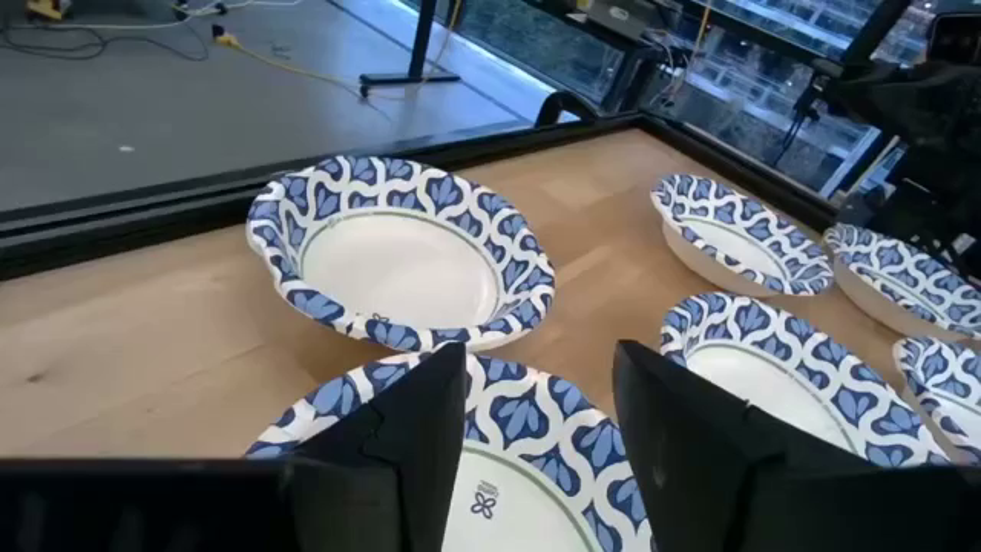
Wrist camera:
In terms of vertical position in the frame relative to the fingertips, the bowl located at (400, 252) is further up.
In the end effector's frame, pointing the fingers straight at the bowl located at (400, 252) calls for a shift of 77 millimeters left and 44 millimeters down.
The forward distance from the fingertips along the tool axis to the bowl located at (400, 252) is 235 millimeters.
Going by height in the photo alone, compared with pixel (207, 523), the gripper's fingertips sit higher.
